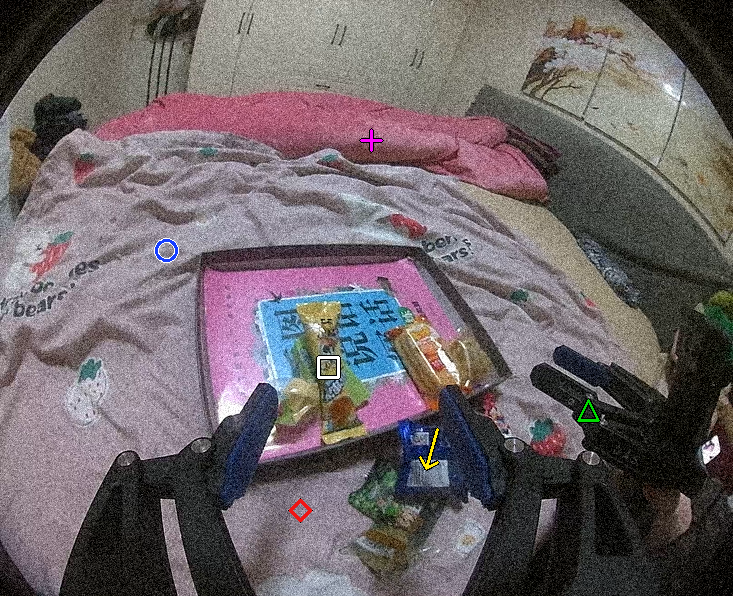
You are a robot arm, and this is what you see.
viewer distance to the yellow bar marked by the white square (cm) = 22
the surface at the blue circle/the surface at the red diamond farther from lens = surface at the blue circle
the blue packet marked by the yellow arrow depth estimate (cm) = 18
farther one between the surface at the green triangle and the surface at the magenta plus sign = surface at the magenta plus sign
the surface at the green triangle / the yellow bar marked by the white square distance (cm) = 19
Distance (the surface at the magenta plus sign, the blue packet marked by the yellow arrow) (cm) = 78
